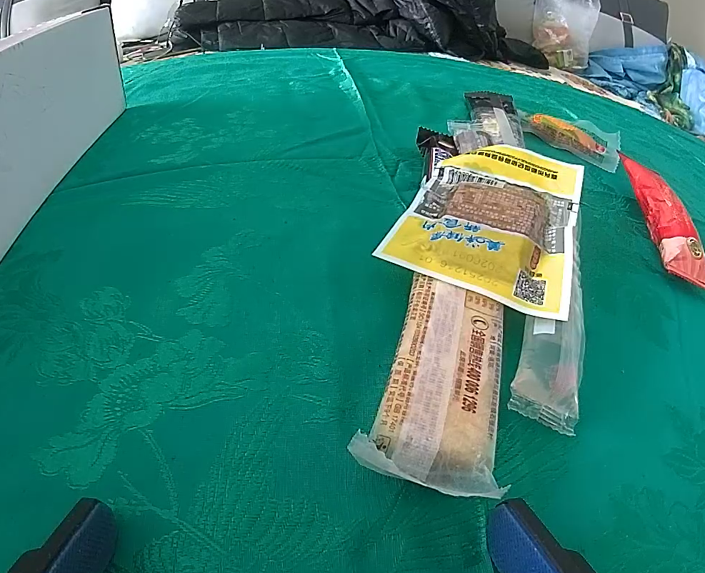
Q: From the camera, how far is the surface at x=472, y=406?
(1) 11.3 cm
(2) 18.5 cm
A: 1
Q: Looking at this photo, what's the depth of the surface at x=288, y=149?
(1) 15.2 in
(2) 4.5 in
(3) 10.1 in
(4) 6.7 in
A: 3
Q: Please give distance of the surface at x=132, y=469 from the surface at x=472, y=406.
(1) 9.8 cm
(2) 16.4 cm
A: 1
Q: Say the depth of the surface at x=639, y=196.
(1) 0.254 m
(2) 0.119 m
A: 1
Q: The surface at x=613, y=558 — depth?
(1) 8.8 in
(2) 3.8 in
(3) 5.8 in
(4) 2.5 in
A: 2
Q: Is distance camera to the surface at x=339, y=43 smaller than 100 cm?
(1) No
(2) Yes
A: 2
